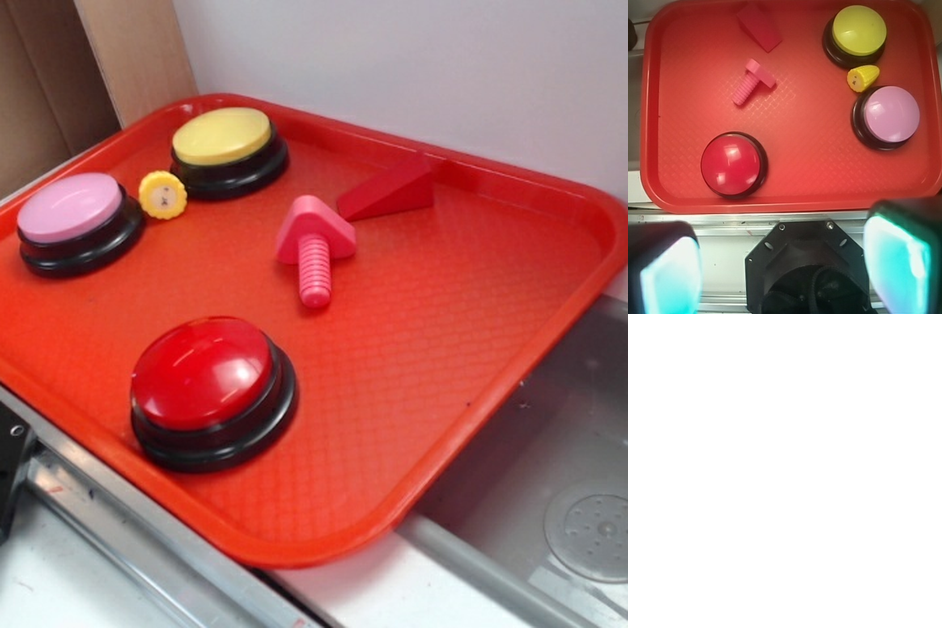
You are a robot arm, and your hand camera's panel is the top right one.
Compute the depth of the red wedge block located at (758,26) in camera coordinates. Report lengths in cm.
30.1 cm.
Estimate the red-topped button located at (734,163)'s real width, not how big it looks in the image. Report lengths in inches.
3.1 in.
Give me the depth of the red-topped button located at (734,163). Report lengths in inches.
10.1 in.
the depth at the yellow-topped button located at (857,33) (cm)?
27.8 cm.
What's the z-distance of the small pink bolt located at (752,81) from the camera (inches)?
11.2 in.
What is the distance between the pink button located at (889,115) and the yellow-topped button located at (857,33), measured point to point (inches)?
4.5 in.
